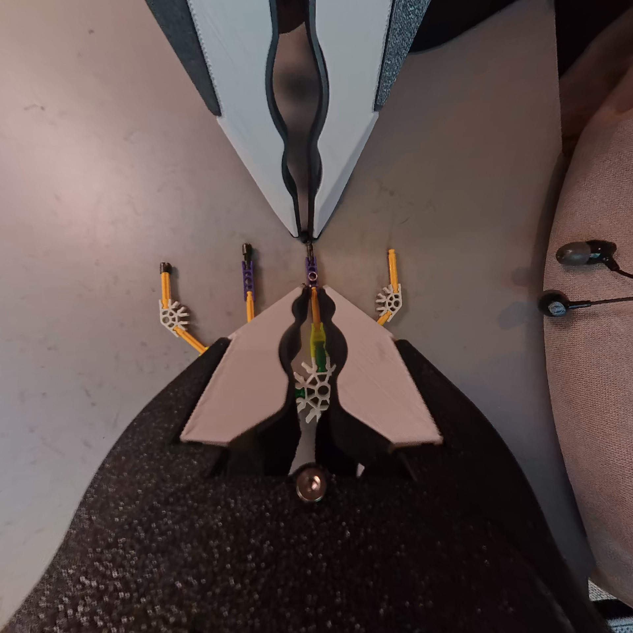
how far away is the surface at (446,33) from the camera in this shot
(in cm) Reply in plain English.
Somewhere near 15.9cm.
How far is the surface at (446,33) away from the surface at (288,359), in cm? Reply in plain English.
Just about 21.4cm.
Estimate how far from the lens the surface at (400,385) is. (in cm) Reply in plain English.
The surface at (400,385) sits about 7.8cm away.
